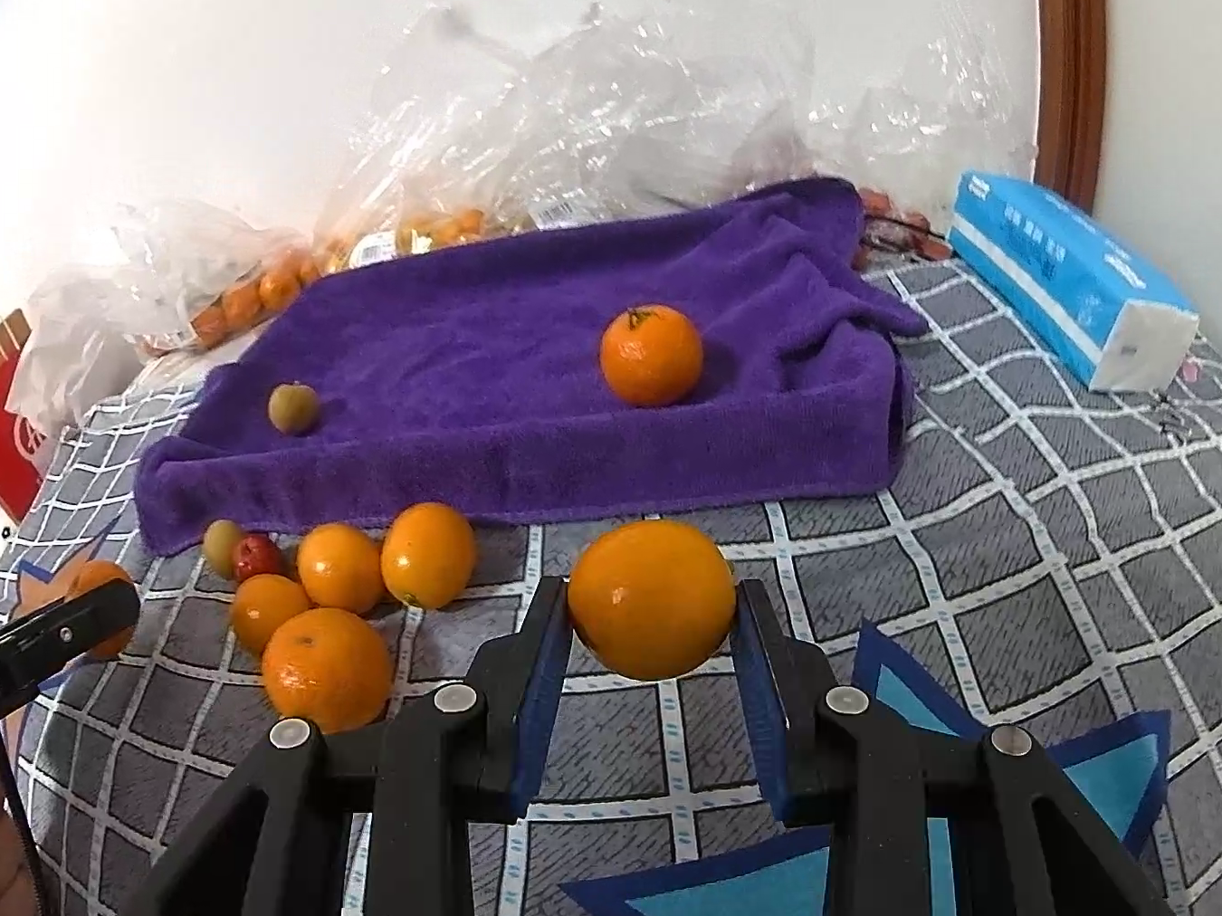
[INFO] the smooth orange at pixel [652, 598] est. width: 3 cm.
